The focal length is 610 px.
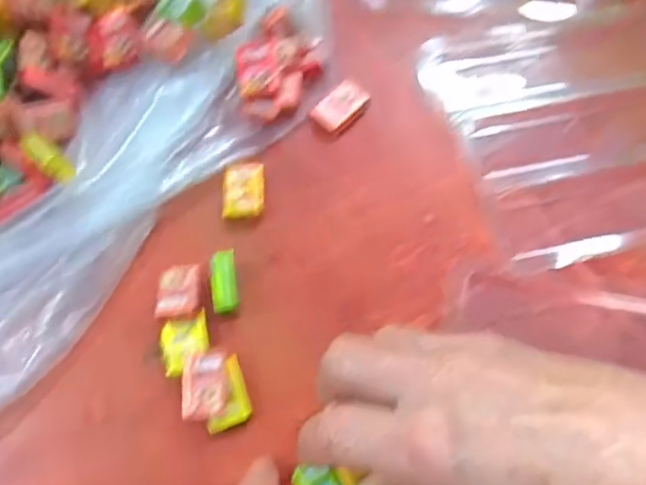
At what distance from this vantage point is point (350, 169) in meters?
0.292

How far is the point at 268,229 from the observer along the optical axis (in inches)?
11.15

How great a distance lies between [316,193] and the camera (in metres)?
0.289

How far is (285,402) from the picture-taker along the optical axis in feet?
0.847

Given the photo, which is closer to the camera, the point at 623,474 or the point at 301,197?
the point at 623,474

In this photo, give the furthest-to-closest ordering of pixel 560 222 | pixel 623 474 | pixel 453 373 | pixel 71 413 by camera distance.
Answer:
pixel 560 222
pixel 71 413
pixel 453 373
pixel 623 474

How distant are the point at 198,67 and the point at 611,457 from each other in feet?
0.772

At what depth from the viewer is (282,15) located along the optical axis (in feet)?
0.986

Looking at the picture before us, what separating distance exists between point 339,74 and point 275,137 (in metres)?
0.044

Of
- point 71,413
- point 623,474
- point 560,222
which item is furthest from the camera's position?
point 560,222

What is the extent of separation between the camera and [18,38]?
0.288 m

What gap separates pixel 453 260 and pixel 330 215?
0.199ft

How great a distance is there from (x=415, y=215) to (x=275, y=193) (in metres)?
0.067

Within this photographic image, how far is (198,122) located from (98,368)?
0.393ft

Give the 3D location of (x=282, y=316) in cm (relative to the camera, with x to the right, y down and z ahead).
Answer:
(-1.8, 3.3, 26.9)

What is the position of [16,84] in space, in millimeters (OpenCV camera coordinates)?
(-142, -73, 284)

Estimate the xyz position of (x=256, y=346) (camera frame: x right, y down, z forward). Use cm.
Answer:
(-2.9, 4.5, 26.3)

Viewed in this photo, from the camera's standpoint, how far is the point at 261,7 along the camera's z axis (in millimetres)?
300

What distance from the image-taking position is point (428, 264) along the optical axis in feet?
0.908

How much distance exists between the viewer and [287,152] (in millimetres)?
294

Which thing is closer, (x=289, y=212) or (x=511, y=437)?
(x=511, y=437)

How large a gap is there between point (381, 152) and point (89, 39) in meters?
0.151
